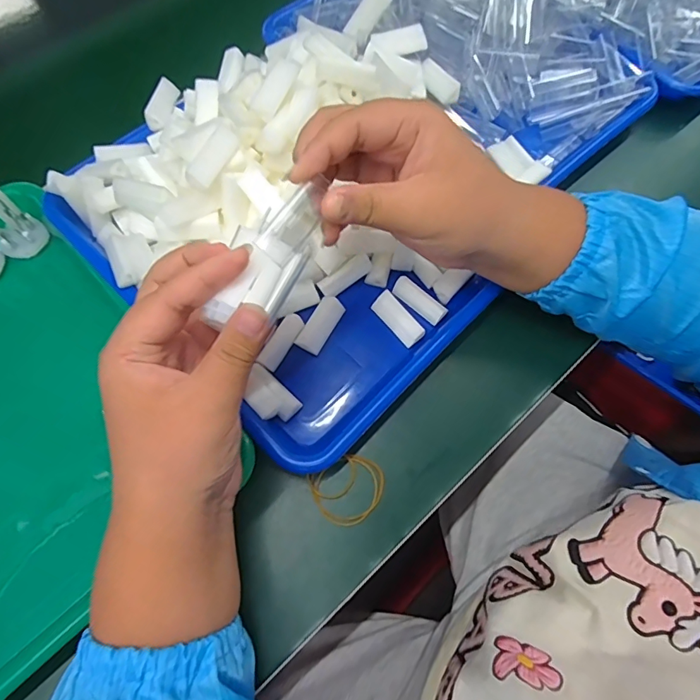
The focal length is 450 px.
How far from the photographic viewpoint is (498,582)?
0.984ft

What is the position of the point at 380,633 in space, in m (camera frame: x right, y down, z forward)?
(0.032, 0.299, 0.477)

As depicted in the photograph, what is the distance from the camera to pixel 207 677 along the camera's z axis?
8.63 inches

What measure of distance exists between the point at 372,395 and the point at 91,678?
227 mm

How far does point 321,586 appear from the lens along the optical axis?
1.003ft

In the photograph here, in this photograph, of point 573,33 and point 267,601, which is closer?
point 267,601

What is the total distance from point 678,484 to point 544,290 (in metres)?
0.146

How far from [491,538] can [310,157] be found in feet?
1.371

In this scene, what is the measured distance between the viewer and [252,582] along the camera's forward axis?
29.9 centimetres

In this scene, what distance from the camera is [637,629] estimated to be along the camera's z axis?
0.235 meters

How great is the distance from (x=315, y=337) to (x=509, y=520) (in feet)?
0.962

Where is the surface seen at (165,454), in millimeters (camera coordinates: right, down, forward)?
(-88, 50, 216)

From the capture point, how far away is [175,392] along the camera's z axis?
222 mm

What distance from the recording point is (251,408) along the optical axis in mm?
315

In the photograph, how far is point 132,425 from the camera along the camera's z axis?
0.722ft

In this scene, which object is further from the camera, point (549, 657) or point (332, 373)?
point (332, 373)

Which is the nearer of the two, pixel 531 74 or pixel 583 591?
pixel 583 591

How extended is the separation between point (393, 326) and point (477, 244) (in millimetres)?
105

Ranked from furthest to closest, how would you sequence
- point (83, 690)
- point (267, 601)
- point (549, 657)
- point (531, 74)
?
point (531, 74)
point (267, 601)
point (549, 657)
point (83, 690)

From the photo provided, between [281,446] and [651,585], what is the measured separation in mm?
224

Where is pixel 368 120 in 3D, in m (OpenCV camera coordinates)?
(0.010, -0.123, 0.242)

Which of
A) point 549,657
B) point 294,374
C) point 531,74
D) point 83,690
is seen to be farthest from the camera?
point 531,74

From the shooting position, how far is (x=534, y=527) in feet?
1.468
